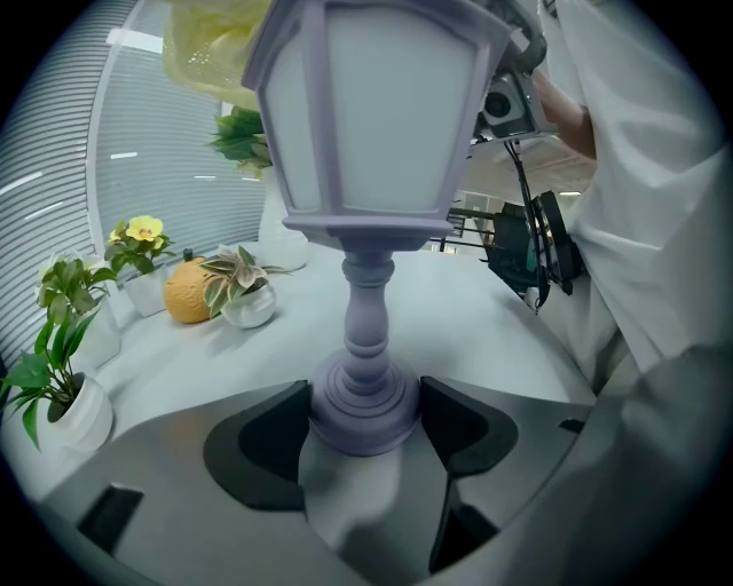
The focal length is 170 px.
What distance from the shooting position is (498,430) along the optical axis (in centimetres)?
3.6

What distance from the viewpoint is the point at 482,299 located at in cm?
24.2

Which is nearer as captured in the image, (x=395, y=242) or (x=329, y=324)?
(x=395, y=242)

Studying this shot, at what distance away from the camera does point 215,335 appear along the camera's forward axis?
153mm

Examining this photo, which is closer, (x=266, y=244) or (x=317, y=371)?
(x=317, y=371)

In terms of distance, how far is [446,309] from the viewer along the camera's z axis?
21.4cm

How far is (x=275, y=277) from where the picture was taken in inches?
11.96

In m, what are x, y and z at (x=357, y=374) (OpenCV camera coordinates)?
(-0.004, 0.037, 0.076)

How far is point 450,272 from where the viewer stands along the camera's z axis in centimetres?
34.3

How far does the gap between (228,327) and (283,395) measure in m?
0.161

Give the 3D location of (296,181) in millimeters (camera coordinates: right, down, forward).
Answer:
(-19, -31, 40)

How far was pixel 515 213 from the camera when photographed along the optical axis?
3.887ft

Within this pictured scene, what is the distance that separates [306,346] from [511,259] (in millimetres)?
1784

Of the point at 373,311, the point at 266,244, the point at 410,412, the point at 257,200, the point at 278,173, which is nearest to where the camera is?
the point at 278,173

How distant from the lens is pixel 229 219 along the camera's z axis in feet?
2.182

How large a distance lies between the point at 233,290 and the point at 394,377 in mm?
146

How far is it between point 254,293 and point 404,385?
15.4cm

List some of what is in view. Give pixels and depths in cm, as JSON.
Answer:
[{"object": "lamp", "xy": [367, 195], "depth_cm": 3.7}]
